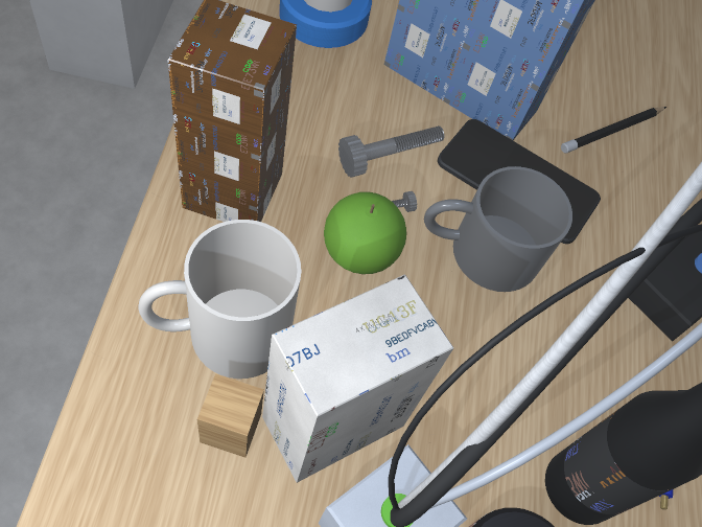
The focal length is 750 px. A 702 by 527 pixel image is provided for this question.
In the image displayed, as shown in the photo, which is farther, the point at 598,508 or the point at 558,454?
the point at 558,454

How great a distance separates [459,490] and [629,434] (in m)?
0.11

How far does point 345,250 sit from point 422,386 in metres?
0.16

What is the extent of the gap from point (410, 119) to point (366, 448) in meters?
0.35

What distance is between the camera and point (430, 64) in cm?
77.1

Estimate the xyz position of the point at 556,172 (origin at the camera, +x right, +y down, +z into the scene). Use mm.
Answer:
(205, -91, 760)

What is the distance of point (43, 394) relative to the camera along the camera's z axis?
1487 millimetres

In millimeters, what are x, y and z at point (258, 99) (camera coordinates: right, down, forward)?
(-66, -117, 534)

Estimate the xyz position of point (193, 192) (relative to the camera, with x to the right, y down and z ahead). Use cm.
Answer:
(-13.9, -6.2, 66.0)

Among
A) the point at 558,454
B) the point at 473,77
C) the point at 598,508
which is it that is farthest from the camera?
the point at 473,77

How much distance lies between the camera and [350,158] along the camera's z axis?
2.324 ft

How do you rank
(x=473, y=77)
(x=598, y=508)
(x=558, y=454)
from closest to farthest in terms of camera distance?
(x=598, y=508), (x=558, y=454), (x=473, y=77)

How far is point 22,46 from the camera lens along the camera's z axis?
192.4cm

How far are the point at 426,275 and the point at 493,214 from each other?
9.6 cm

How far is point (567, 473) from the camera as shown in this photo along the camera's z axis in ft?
1.86

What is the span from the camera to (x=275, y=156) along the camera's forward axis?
65.2cm

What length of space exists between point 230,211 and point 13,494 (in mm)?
1010

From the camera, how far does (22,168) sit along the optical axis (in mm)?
1741

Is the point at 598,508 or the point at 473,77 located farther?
the point at 473,77

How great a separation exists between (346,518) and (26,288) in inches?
50.78

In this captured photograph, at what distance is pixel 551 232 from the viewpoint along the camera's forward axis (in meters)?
0.69

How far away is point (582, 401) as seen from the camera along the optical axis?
2.126ft
